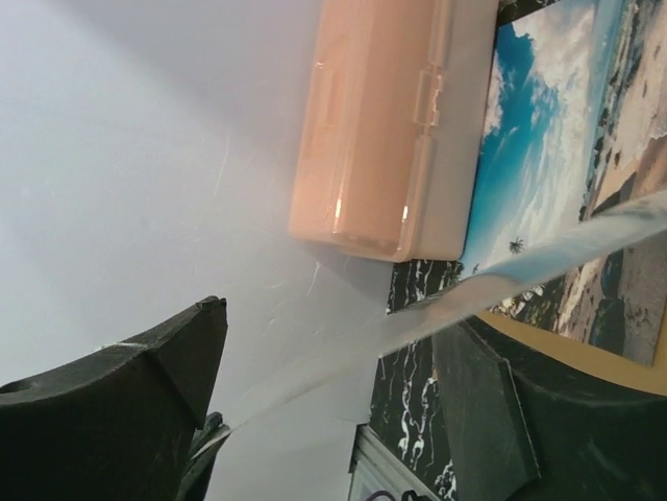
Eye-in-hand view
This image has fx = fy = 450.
Find the distance between the spot at x=329, y=92 and the camera. Report lengths in inches. Reply in plain English. It's 25 inches away.
So how far is the spot at x=268, y=28 from the spot at x=541, y=192? Report lengths in inches. Reply in plain English. Around 19 inches.
Depth reading at the spot at x=475, y=161? Report lengths in inches. Reply in plain English. Roughly 25 inches from the viewpoint.
Say whether the spot at x=283, y=127 is located less than 13 inches from the camera that shot this. no
What is the depth value of the spot at x=541, y=192? Report lengths in inches. Reply in plain English. It's roughly 21 inches from the lens.
What's the distance between the spot at x=295, y=285 and the spot at x=313, y=389? Report lengths in inches. Reply in plain English. Somewhere around 8 inches.
Give an estimate of the distance between the spot at x=283, y=127 and the spot at x=475, y=161. Report lengths in inches. Reply in plain English. I'd say 12 inches.
